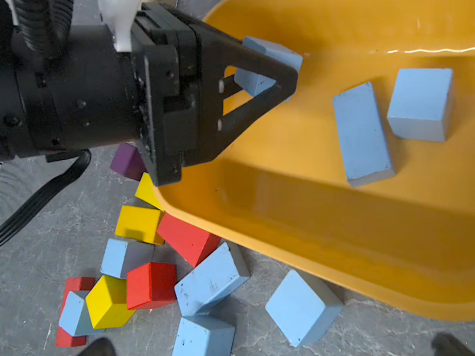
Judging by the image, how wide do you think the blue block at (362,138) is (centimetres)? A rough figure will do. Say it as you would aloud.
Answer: three centimetres
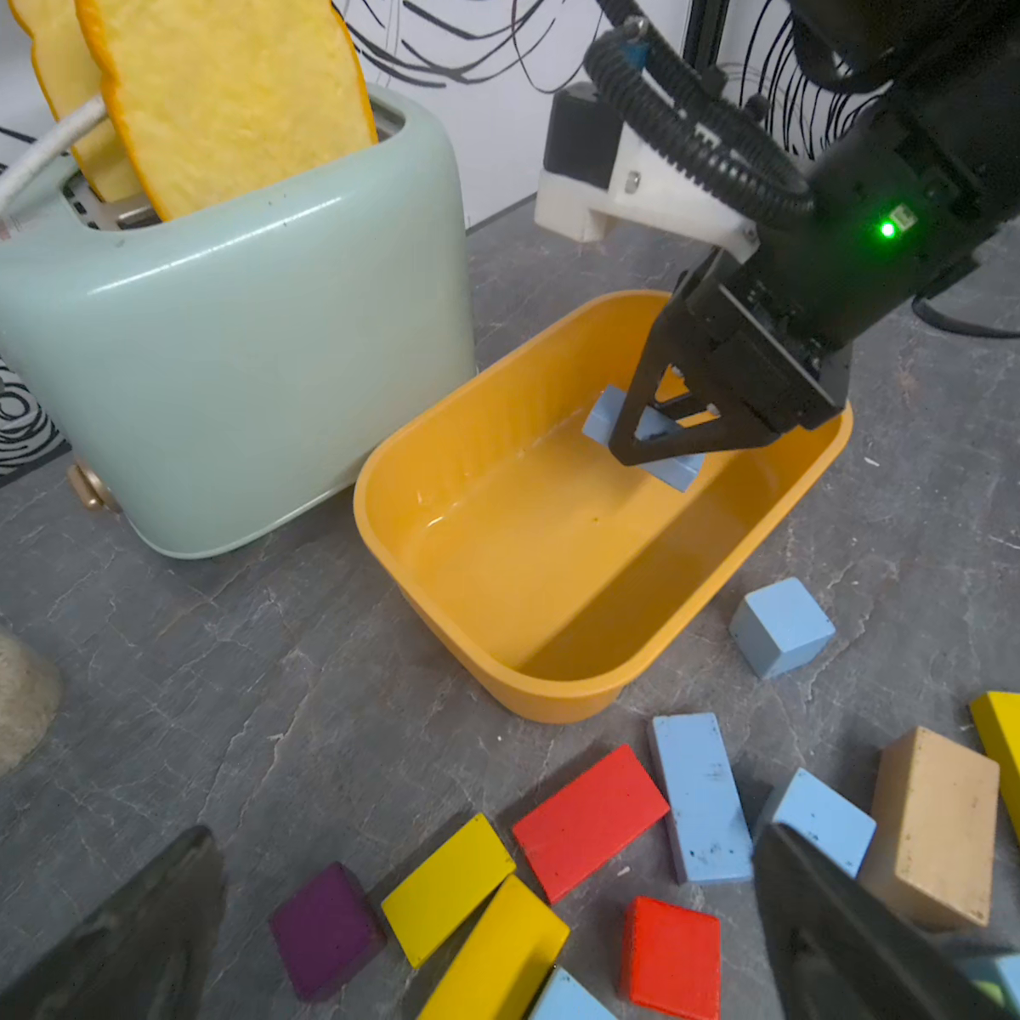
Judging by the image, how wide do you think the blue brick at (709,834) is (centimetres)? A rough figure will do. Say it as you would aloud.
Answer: three centimetres
